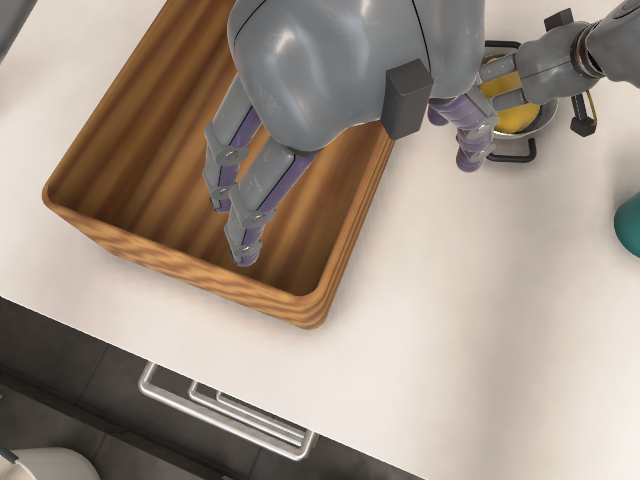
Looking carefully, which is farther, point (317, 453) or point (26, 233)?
point (317, 453)

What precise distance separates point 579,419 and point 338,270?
349 millimetres

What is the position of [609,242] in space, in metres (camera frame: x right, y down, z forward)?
(0.404, 0.003, 0.650)

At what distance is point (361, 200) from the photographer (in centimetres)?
52.6

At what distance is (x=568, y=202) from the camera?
67.3cm

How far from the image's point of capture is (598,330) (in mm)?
608

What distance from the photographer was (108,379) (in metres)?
1.507

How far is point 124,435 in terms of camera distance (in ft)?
4.480

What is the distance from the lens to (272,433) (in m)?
1.030

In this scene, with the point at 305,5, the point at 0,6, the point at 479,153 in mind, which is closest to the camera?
the point at 0,6

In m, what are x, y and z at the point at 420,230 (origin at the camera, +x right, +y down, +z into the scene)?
(0.143, -0.014, 0.664)

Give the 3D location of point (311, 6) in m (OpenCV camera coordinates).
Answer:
(-0.003, -0.082, 0.164)

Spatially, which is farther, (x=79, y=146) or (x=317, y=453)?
(x=317, y=453)

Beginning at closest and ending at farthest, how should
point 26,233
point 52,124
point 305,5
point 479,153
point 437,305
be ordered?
point 305,5
point 479,153
point 437,305
point 26,233
point 52,124

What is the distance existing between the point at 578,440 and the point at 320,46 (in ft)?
1.932

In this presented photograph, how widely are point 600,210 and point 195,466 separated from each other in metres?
1.243

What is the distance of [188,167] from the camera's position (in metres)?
0.702

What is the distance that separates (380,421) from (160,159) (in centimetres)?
48.8

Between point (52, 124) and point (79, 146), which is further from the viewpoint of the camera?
point (52, 124)

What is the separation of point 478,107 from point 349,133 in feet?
1.563

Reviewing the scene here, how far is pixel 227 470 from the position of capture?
140.3 cm

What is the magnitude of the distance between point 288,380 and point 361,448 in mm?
121

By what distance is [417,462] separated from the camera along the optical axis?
559 mm
